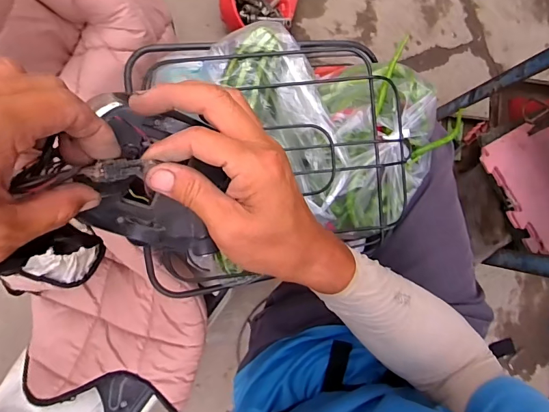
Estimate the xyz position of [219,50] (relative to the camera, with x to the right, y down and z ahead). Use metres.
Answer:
(-0.057, -0.167, 0.419)

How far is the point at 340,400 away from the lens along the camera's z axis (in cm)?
43.3

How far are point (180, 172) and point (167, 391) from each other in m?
0.652

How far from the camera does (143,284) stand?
2.626 feet

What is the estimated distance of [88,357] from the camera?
0.792 m

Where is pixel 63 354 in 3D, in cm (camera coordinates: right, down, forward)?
(-39.6, 28.2, 80.2)

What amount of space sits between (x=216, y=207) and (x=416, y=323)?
21.1cm

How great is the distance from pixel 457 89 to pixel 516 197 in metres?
0.632

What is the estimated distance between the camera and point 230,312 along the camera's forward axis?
3.646 ft

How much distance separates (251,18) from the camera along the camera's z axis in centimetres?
110.2

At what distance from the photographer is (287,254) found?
26.2cm

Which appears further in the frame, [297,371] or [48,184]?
[297,371]

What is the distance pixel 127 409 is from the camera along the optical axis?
0.809 meters

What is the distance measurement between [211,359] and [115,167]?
0.984 metres

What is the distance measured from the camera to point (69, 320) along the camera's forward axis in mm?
826

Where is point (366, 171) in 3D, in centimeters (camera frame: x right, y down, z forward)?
(10.7, -4.0, 43.5)

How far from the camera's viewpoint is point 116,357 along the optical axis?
78.4 centimetres

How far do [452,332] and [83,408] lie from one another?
72.1cm

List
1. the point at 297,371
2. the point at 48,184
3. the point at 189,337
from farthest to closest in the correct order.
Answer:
the point at 189,337
the point at 297,371
the point at 48,184

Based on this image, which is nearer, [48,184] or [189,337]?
[48,184]

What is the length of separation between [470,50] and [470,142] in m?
0.366

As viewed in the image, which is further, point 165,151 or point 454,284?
point 454,284

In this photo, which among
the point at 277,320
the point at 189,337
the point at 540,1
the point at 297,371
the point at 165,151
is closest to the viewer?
the point at 165,151
